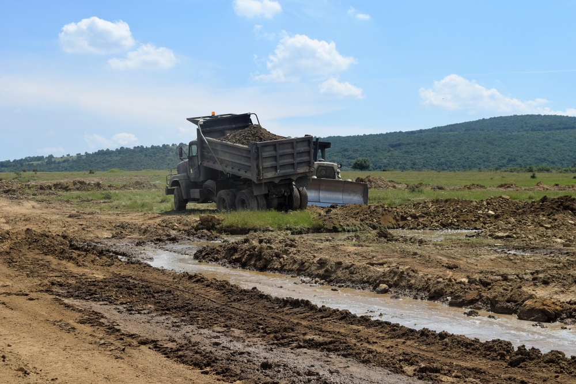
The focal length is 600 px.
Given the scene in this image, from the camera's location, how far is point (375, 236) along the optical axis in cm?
1465

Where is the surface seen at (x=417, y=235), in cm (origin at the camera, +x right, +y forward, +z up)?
(347, 1602, -117)

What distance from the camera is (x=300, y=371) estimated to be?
536cm

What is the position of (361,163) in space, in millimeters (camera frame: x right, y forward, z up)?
(9115, 74375, 3503)

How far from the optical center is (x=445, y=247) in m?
13.0

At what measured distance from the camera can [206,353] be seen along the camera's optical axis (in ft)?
19.3

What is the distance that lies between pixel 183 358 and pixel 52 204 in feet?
77.2

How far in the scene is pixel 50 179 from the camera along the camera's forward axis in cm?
5241

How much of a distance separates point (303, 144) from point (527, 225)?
23.6 ft

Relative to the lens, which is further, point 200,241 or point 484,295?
point 200,241

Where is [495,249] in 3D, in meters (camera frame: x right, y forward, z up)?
(4.43, 12.82, -1.23)

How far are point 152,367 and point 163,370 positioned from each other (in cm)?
14

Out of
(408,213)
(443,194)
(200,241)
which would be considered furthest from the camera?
(443,194)

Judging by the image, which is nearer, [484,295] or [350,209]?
[484,295]

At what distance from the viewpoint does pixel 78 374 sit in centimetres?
529

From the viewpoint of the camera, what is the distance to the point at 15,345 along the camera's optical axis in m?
6.13

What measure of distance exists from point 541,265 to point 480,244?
10.4 ft

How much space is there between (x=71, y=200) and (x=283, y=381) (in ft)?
88.5

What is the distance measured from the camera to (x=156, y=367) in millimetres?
5531

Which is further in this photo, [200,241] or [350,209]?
[350,209]

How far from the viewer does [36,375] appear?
17.3 feet

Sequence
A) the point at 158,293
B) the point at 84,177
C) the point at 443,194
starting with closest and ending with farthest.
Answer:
the point at 158,293 → the point at 443,194 → the point at 84,177

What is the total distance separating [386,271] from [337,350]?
393 cm
